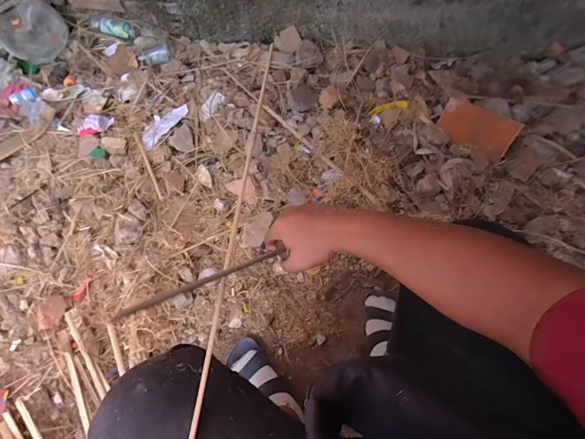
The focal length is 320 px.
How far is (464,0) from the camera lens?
1039 mm

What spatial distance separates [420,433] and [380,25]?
1.20 metres

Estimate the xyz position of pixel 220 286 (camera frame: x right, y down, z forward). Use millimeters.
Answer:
(-182, 170, 799)

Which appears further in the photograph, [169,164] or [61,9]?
[61,9]

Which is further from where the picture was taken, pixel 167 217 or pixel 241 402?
pixel 167 217

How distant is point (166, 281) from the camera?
78.1 cm

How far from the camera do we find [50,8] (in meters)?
1.14

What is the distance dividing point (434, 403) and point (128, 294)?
2.315 feet

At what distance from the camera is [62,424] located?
28.06 inches

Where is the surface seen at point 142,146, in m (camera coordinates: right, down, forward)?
(-0.459, -0.224, 0.966)

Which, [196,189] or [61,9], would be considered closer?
[196,189]

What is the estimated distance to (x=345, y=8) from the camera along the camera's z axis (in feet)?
3.45

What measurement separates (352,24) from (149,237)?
3.165ft

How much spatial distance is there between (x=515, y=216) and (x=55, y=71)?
1.55 m

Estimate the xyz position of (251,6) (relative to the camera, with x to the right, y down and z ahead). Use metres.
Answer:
(-0.138, -0.720, 1.068)

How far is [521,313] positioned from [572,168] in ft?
2.82

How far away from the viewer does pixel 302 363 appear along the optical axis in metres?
0.74

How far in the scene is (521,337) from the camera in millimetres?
310

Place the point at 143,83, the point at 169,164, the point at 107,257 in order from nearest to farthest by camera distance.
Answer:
the point at 107,257 → the point at 169,164 → the point at 143,83

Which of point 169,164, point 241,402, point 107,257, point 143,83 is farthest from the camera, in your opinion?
point 143,83

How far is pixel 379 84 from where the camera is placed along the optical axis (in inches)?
41.98

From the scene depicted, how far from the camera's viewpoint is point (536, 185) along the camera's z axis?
0.88m

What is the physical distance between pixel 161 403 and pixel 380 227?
1.019ft
